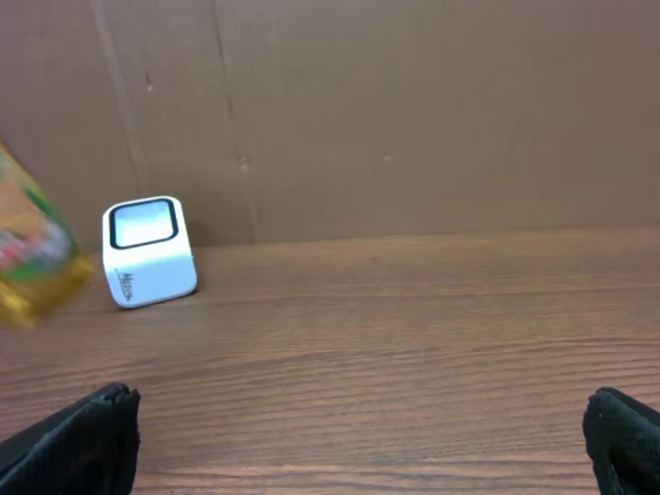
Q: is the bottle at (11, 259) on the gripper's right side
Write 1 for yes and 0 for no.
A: 0
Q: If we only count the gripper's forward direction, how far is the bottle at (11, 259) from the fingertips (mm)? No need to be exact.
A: About 135 millimetres
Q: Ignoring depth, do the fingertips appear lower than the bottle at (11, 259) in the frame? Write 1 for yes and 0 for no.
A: 1
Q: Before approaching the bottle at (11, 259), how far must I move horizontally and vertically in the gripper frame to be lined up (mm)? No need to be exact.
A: Left by 191 millimetres / down by 32 millimetres
